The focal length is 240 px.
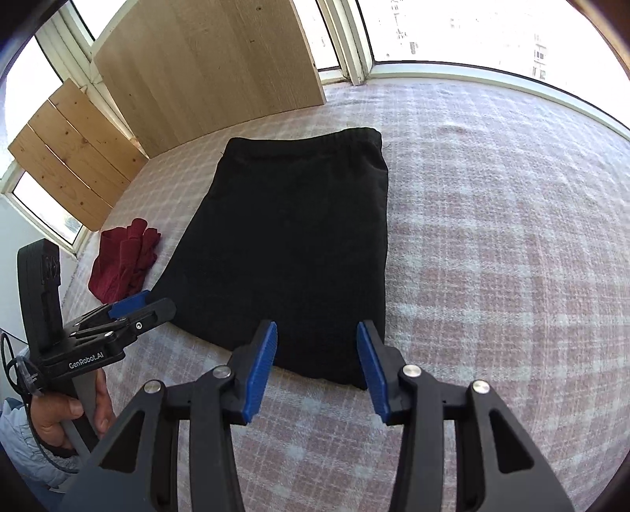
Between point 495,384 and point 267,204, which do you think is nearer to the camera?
point 495,384

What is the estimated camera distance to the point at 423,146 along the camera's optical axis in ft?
0.74

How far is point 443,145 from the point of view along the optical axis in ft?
0.71

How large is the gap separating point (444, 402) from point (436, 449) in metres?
0.03

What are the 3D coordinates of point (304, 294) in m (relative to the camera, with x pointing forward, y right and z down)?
(0.176, -0.008, 0.023)

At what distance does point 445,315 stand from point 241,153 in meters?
0.27

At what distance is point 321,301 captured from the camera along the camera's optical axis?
16.9cm

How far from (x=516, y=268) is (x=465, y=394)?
132 millimetres

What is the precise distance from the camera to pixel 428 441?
0.04 meters

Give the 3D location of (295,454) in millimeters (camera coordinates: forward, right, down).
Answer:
(128, -14, 130)

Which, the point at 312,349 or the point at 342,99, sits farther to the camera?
the point at 342,99

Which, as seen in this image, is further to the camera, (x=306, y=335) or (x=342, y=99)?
(x=342, y=99)

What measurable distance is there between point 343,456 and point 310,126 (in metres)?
0.37

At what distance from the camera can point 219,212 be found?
24.4cm

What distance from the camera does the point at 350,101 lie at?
12.52 inches

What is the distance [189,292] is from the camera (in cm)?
20.9

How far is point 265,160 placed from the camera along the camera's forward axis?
0.26m
